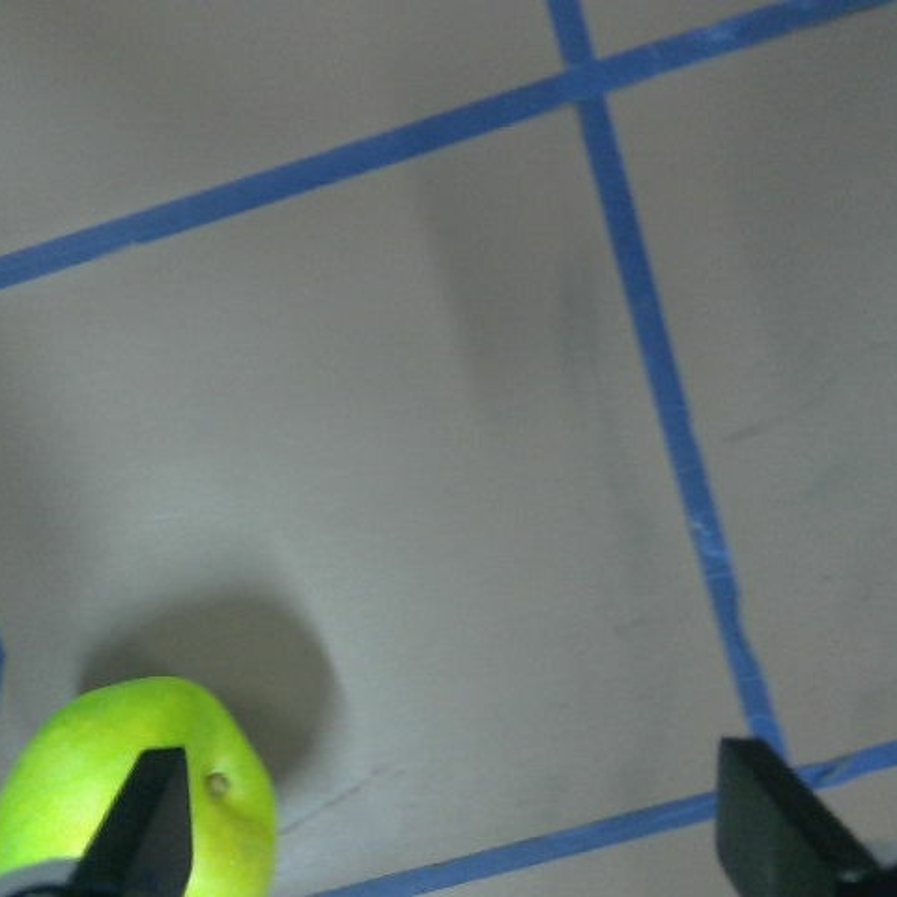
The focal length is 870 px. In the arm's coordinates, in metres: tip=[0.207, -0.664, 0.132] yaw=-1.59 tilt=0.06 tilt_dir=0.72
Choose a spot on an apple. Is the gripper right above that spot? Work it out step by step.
Apple: at (66, 780)
Going straight down, the gripper lands at: (436, 596)
Gap right in the image ≈ -0.107 m
Gap up in the image ≈ -0.042 m
Image right, in the arm's axes = (cos(yaw), sin(yaw)) = (cos(-1.59), sin(-1.59)) = (-0.019, -1.000)
Image up, in the arm's axes = (-sin(yaw), cos(yaw)) = (1.000, -0.019)
Move = gap right * image right + gap up * image up = -0.107 * (-0.019, -1.000) + (-0.042) * (1.000, -0.019) = (-0.040, 0.108) m
New position = tip + move = (0.207, -0.664) + (-0.040, 0.108) = (0.167, -0.556) m
Length of the move = sqrt((-0.040)^2 + 0.108^2) = 0.115 m
Lined up (within 0.02 m)? 0.115 >= 0.02, so no
